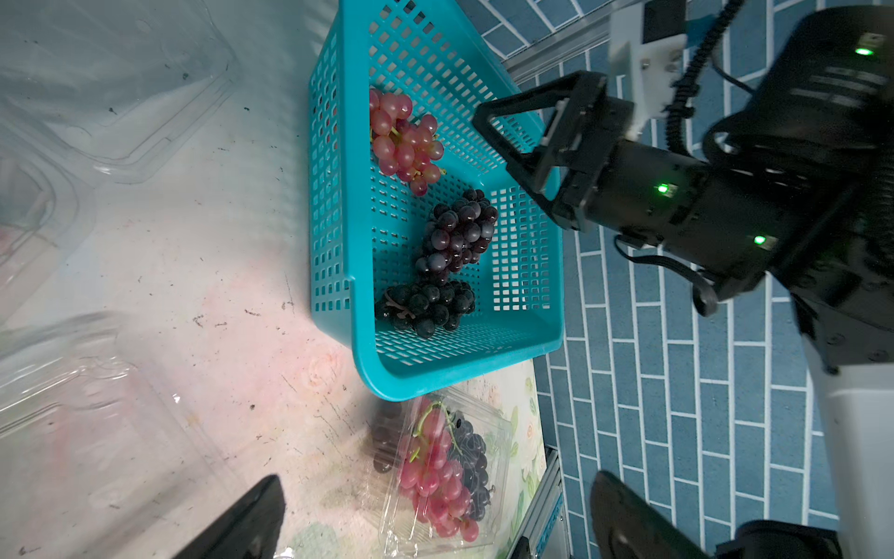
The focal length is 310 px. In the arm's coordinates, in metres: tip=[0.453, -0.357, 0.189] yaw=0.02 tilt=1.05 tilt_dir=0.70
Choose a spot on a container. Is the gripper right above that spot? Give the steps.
Container: pixel (116, 482)
Where the gripper would land: (219, 403)
Error right in the image ~ -0.045 m
Error up in the image ~ -0.029 m
Image right, in the arm's axes = (cos(yaw), sin(yaw)) = (cos(0.02), sin(0.02)) = (1.000, 0.020)
Image up, in the arm's axes = (-sin(yaw), cos(yaw)) = (-0.020, 1.000)
Move = error right * image right + error up * image up = -0.045 * (1.000, 0.020) + (-0.029) * (-0.020, 1.000) = (-0.044, -0.030) m
New position = tip + move = (0.453, -0.357) + (-0.044, -0.030) = (0.409, -0.387) m
Distance to move = sqrt((-0.044)**2 + (-0.030)**2) = 0.053 m
Lined up (within 0.02 m)? 0.053 >= 0.02, so no
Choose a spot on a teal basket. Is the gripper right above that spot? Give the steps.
Teal basket: pixel (411, 47)
Where the gripper would land: (219, 403)
Error right in the image ~ 0.091 m
Error up in the image ~ 0.253 m
Image right, in the arm's axes = (cos(yaw), sin(yaw)) = (cos(0.02), sin(0.02)) = (1.000, 0.020)
Image up, in the arm's axes = (-sin(yaw), cos(yaw)) = (-0.020, 1.000)
Move = error right * image right + error up * image up = 0.091 * (1.000, 0.020) + 0.253 * (-0.020, 1.000) = (0.086, 0.255) m
New position = tip + move = (0.453, -0.357) + (0.086, 0.255) = (0.539, -0.102) m
Distance to move = sqrt(0.086**2 + 0.255**2) = 0.269 m
Lined up (within 0.02 m)? 0.269 >= 0.02, so no
